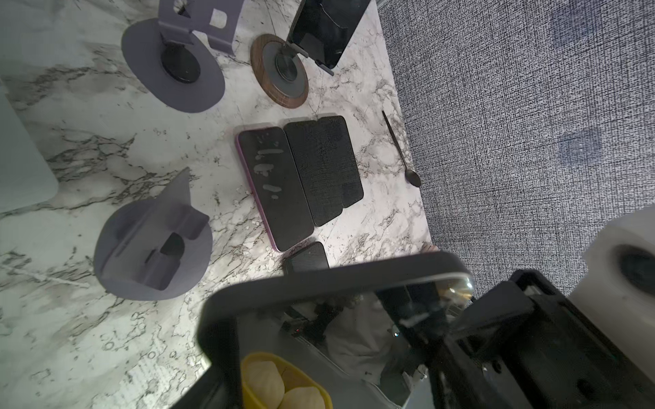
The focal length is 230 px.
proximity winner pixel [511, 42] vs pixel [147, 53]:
Pixel [147, 53]
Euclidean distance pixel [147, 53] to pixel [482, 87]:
661 mm
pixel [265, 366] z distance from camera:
68 mm
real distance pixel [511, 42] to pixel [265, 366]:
724 mm
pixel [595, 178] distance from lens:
501 mm
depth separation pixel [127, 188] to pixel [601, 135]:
283 mm
